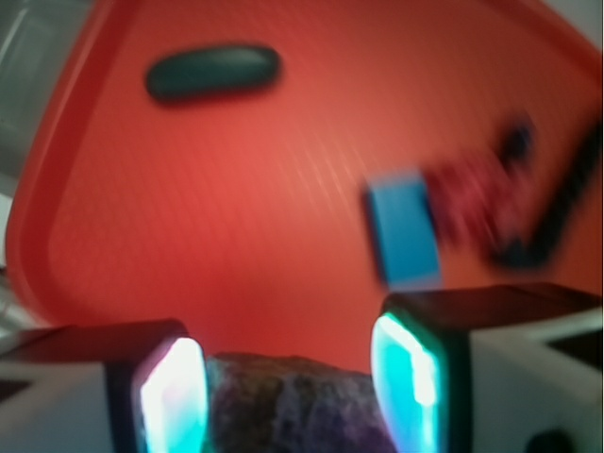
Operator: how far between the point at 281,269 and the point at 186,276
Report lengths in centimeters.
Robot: 5.0cm
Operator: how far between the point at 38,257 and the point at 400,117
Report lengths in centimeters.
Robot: 20.8cm
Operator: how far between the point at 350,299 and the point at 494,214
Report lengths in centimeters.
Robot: 8.1cm
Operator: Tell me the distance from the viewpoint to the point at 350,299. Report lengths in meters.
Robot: 0.162m
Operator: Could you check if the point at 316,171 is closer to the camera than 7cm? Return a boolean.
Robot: false
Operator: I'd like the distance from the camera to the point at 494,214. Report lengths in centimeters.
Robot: 14.5cm
